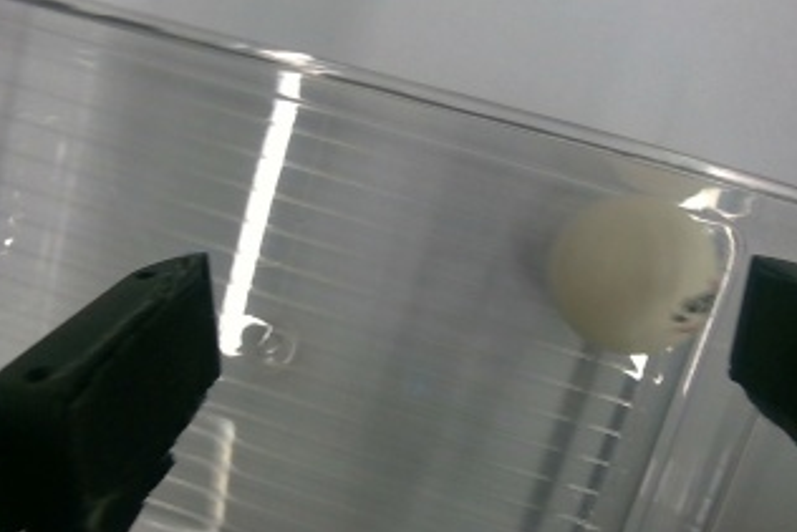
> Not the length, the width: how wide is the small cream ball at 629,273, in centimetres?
roughly 4.9 centimetres
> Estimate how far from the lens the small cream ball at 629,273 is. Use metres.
It's roughly 0.149 metres from the lens.
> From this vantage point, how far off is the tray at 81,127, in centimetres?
It's about 17.0 centimetres away.
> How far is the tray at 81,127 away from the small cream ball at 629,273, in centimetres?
roughly 17.1 centimetres
